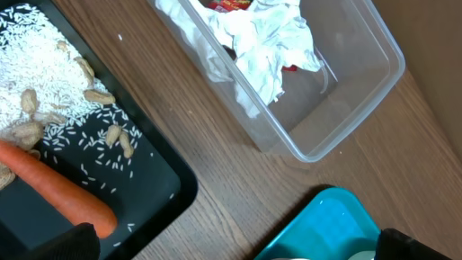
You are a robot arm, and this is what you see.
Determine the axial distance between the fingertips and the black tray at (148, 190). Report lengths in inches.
7.3 in more.
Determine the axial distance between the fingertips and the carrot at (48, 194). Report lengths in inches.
5.5 in more.
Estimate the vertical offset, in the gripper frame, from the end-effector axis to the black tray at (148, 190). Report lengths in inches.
Shift 4.6 in down.
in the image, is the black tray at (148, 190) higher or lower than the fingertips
The black tray at (148, 190) is higher in the image.
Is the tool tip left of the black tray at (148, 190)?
No.
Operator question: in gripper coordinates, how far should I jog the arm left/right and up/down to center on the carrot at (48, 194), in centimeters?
Go 17.0 cm left and 8.9 cm down.
